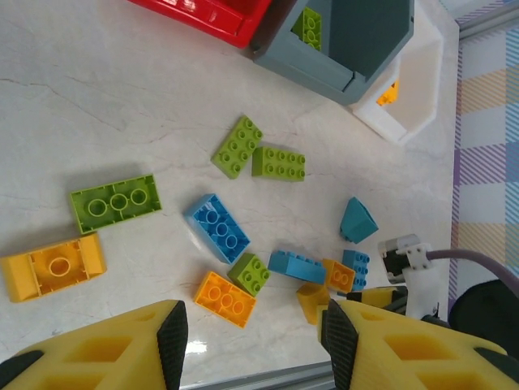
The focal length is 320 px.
Question: Is the blue brick at (208, 215) located left of the jaws in this frame? (Y/N)
Answer: Y

Question: Depth from the camera, the green brick at (107, 205) as reference: is the grey bin at (365, 34) farther or closer?
Answer: farther

Question: Would a person carrying the green brick at (107, 205) over to the lime brick at (278, 164) have to move it toward the right or the left side of the photo?
Answer: right

Question: Camera directions only: what left/right, up/down and forward/back move takes the grey bin at (365, 34) to the blue brick at (208, 215)? I need it in inches.
Answer: 7.2 left, 8.6 down and 3.6 back

Question: Does the lime brick at (278, 164) need to move down or up in the image so that it reaches the grey bin at (365, 34)?
Answer: up

